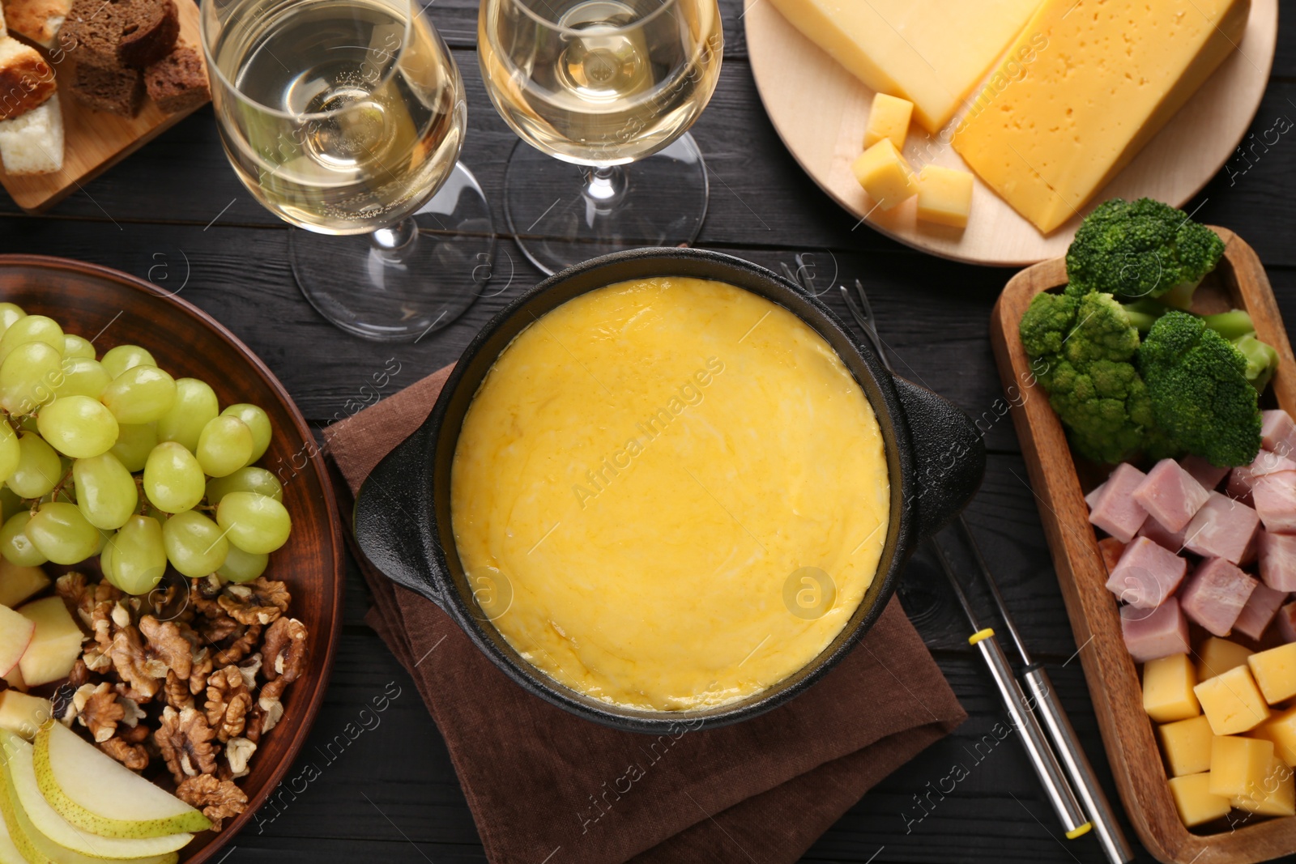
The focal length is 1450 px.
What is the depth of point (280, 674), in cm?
56.6
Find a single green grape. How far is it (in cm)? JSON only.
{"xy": [78, 427], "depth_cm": 51.8}
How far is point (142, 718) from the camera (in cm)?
57.3
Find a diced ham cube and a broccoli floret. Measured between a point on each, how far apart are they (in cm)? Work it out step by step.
Diced ham cube: pixel (1216, 595), depth: about 58.3 cm
Broccoli floret: pixel (1140, 252), depth: about 58.2 cm
Gap across the image: about 14.2 cm
Depth gap = 58.3 - 58.2 = 0.1 cm
Straight-line distance = sqrt(gap across the image^2 + depth gap^2) = sqrt(14.2^2 + 0.1^2) = 14.2 cm
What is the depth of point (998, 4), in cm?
63.2
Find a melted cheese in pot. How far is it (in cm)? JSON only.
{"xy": [669, 495], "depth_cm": 51.3}
